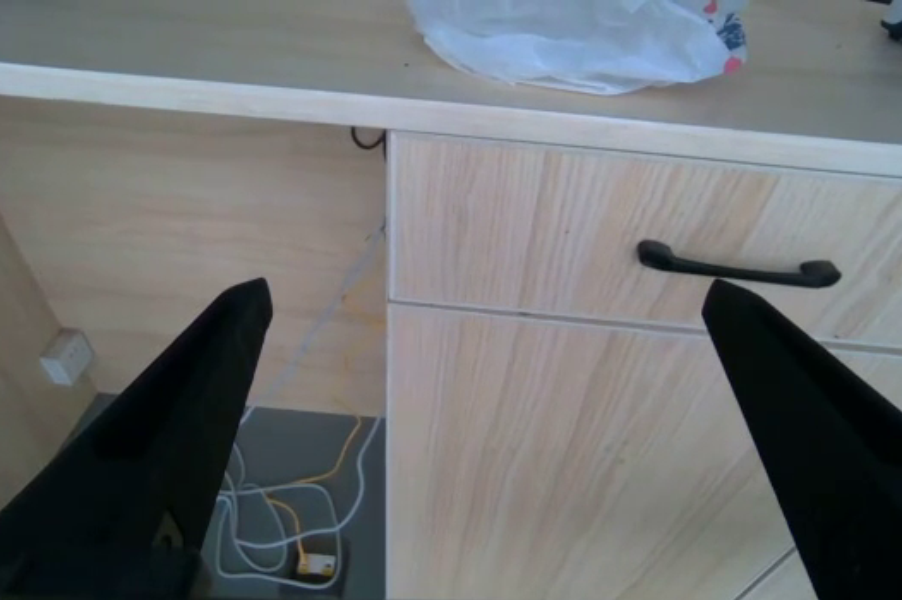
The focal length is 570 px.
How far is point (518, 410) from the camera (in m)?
0.479
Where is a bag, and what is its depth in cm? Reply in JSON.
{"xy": [582, 45], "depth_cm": 31.5}
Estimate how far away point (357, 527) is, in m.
1.102
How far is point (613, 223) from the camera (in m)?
0.352
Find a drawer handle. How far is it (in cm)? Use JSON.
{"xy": [818, 275], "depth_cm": 35.9}
